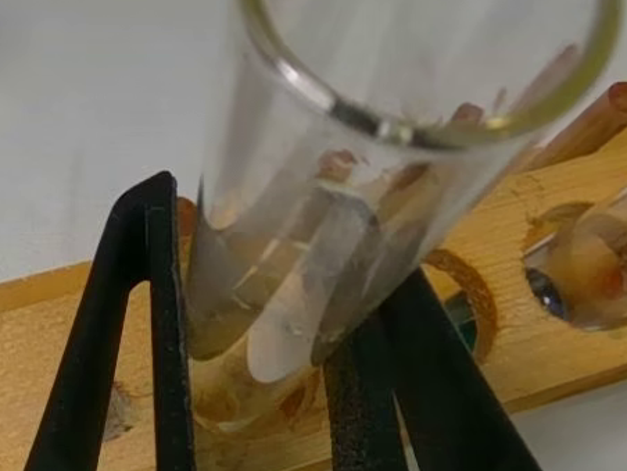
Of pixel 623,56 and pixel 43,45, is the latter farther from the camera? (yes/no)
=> No
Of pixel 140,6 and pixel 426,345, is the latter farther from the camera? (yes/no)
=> No
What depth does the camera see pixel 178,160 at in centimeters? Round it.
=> Depth: 24 centimetres.
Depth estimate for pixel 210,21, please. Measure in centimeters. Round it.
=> 26 centimetres, roughly.
